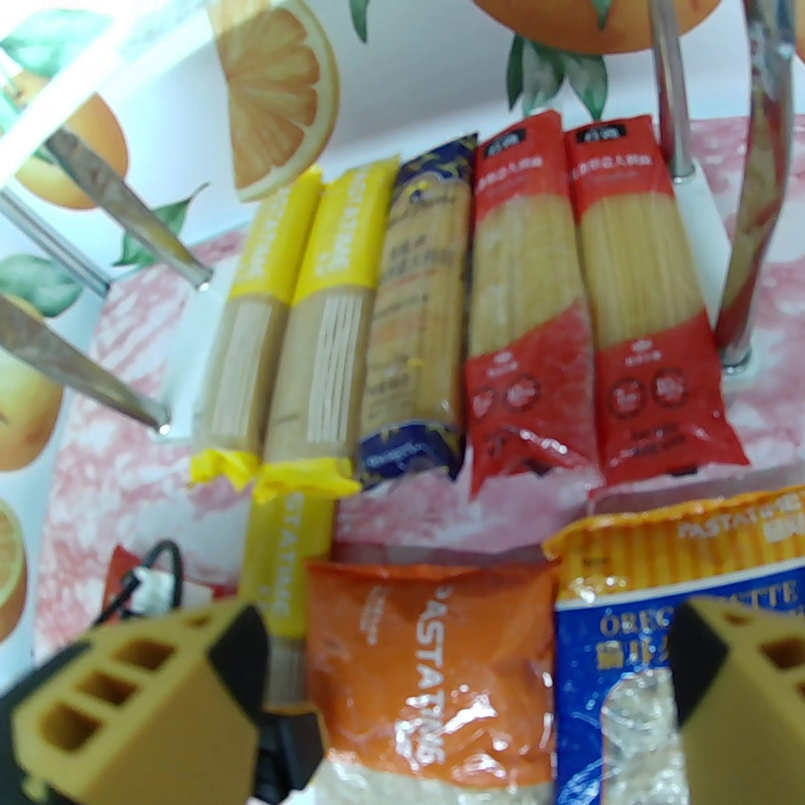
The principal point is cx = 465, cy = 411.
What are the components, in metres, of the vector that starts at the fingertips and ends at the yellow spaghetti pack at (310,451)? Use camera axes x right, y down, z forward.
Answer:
-0.099, -0.007, 0.227
